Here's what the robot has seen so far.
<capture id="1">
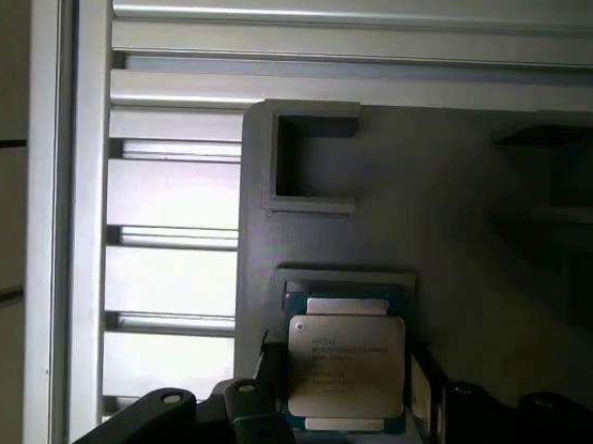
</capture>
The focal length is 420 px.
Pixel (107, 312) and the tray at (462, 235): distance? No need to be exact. 16 cm.
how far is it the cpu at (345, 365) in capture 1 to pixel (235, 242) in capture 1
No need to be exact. 7 cm.
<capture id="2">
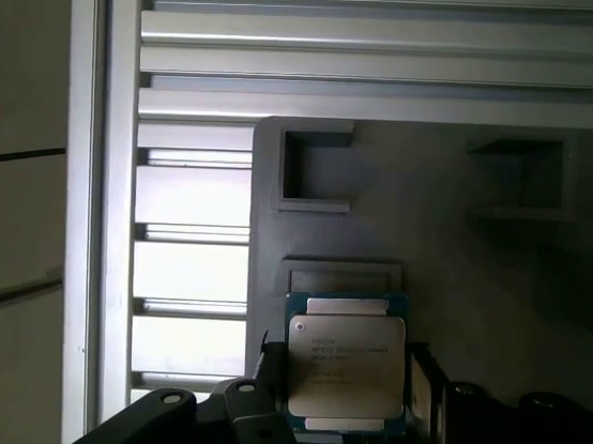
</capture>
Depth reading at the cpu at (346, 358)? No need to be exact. 15 cm.
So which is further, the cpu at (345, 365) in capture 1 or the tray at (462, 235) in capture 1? The tray.
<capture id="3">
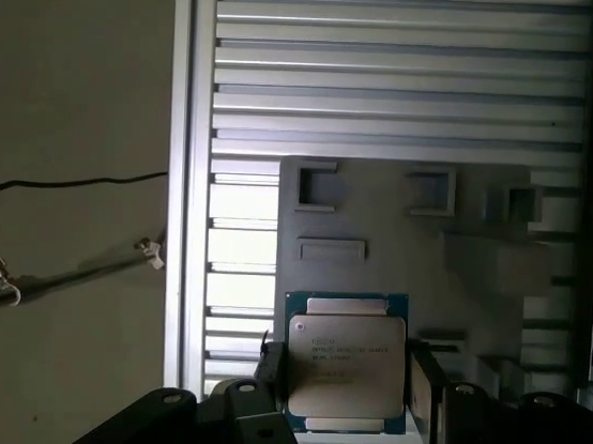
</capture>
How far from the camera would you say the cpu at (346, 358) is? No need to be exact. 15 cm.
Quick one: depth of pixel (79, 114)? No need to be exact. 120 cm.
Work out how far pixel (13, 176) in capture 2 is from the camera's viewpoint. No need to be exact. 106 cm.
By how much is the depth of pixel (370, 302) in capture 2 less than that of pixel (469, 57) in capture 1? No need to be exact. 3 cm.
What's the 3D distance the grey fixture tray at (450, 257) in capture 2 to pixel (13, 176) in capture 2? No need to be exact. 116 cm.
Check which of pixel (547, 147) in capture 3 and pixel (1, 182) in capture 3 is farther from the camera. Pixel (1, 182) in capture 3.
